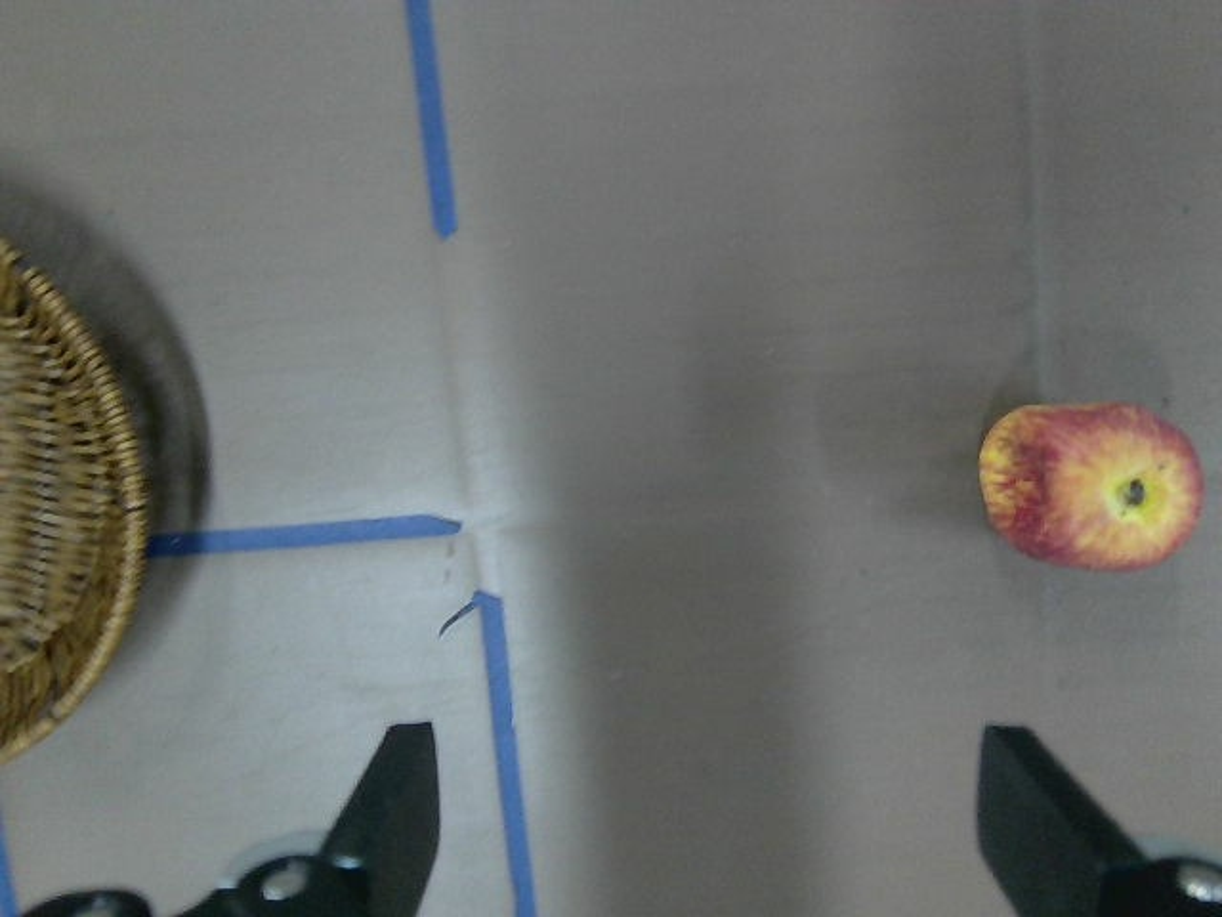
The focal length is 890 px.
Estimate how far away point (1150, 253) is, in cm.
36.3
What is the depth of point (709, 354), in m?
0.369
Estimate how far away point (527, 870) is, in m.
0.399
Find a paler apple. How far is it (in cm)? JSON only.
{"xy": [1093, 486], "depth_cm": 31.6}
